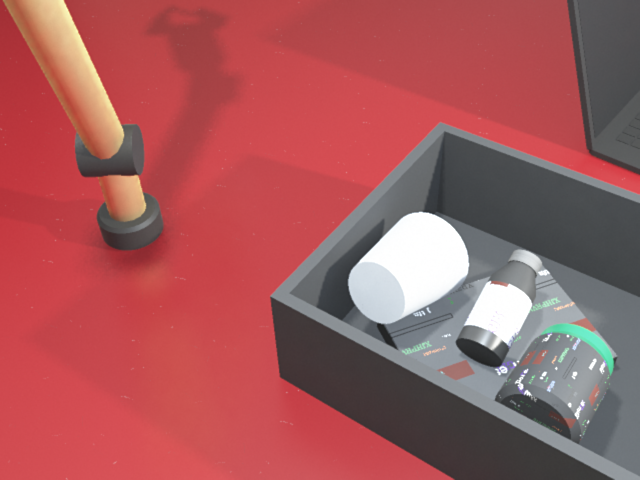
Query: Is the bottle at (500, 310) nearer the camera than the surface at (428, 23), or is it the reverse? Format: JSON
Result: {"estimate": "bottle at (500, 310)"}
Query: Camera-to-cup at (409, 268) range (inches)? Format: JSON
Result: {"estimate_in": 27.2}
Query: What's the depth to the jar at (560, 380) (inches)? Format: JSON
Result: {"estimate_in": 24.1}
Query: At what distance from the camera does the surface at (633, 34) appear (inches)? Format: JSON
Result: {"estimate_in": 39.1}
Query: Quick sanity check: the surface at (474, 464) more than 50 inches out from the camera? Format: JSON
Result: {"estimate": false}
